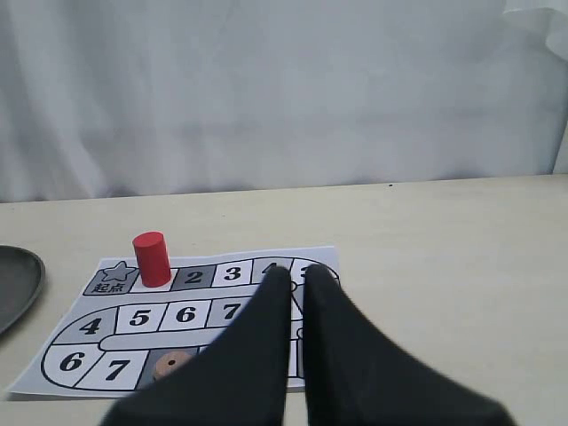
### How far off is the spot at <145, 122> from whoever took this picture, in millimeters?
Somewhere near 698 mm.

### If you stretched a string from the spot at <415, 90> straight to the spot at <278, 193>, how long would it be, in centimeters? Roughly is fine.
Straight line: 27 cm.

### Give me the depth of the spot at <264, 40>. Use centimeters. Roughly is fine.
Around 64 cm.

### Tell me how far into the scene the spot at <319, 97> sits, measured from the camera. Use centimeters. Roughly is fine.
I'd say 67 cm.

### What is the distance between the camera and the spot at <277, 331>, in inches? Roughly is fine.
About 3 in from the camera.

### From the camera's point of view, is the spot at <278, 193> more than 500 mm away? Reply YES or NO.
YES

